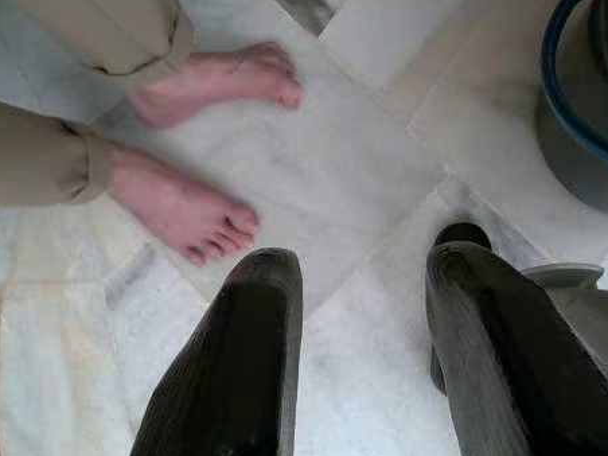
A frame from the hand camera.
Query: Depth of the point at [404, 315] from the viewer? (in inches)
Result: 25.6 inches
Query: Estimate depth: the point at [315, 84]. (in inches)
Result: 26.8 inches
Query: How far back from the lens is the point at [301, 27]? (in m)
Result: 0.687 meters
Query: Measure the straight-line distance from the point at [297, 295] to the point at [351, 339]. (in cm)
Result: 58.4 centimeters
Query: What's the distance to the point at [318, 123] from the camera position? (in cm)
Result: 67.7 centimeters
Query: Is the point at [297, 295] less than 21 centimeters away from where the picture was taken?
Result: yes
